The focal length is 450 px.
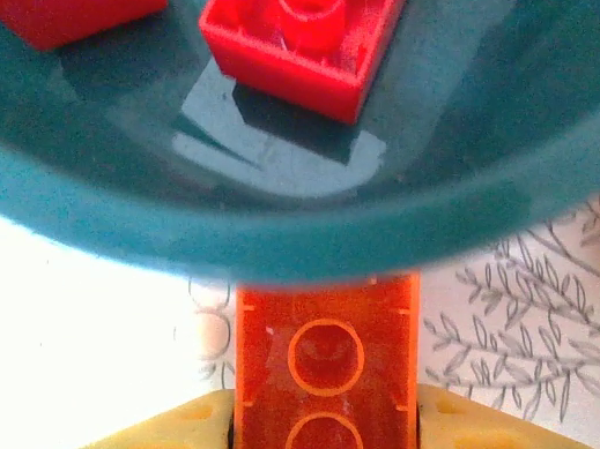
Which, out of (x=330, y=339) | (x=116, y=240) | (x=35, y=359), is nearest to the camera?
(x=116, y=240)

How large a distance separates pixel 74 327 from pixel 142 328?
0.016 metres

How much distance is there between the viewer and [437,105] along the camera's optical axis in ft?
0.318

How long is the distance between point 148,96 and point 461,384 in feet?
0.307

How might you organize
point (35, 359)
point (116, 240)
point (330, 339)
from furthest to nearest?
point (35, 359), point (330, 339), point (116, 240)

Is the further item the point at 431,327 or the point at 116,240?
the point at 431,327

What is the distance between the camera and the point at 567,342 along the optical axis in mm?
95

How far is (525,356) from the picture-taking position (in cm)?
9.5

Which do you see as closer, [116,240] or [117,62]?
[116,240]

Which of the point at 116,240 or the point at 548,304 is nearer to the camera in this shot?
the point at 116,240

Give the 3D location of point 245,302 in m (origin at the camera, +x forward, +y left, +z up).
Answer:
(0.077, 0.009, -0.014)

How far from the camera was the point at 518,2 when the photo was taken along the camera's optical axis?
0.098m

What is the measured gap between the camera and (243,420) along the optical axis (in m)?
0.074

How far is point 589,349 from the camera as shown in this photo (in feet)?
0.309

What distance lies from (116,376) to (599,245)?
0.111m

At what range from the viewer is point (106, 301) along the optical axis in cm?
10.2

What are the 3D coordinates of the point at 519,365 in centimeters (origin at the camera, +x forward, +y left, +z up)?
(9.5, -4.8, -3.1)

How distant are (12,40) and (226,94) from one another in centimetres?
4.6

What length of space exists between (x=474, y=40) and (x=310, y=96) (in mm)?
40

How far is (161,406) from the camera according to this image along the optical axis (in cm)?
9.8

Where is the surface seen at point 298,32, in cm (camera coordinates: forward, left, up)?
(8.6, 0.0, 3.6)

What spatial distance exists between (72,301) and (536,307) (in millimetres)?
104

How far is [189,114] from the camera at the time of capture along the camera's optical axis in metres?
0.101
